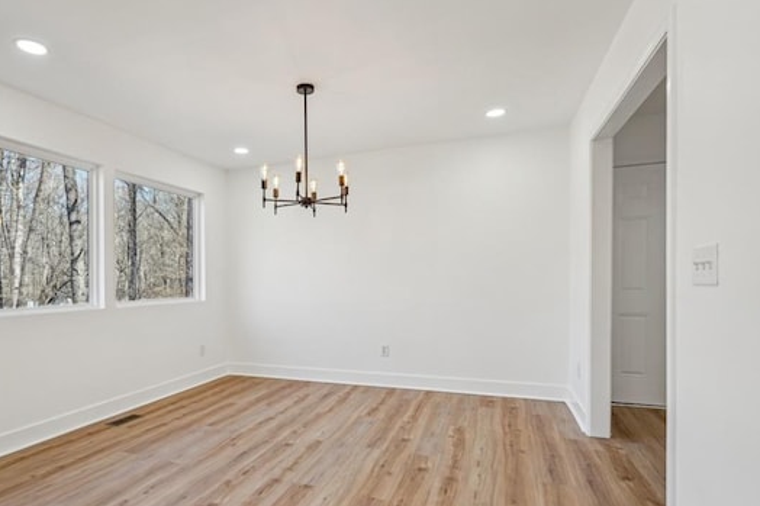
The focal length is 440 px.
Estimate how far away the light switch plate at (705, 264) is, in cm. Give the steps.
Opposite edges: (705, 245), (705, 286)
True size ≈ 13.4 cm
Size in pixels = 286 − 245 = 41 px
Depth = focal length × true size ÷ size in pixels = 440 × 13.4 ÷ 41 = 143.8 cm
